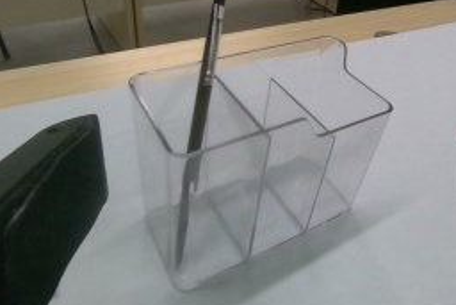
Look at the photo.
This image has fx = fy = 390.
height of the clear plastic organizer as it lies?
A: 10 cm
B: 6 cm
A: 10 cm
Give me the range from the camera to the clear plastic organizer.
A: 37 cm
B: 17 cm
B: 17 cm
